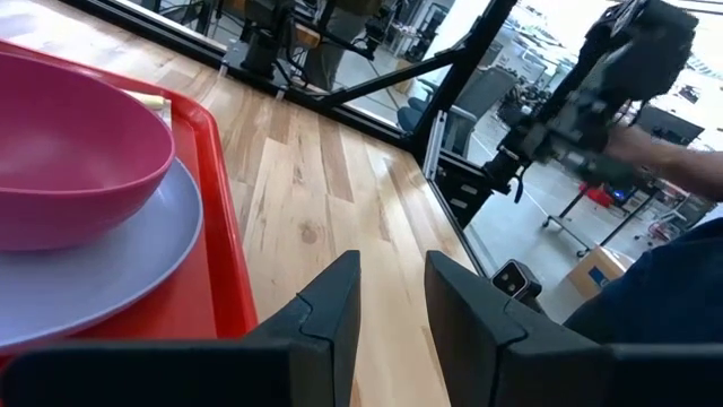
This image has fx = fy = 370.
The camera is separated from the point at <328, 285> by 8.1 cm.
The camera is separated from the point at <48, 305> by 20.5 cm.
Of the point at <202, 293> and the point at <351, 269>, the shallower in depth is the point at <351, 269>.
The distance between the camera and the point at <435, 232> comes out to 55.3 cm.
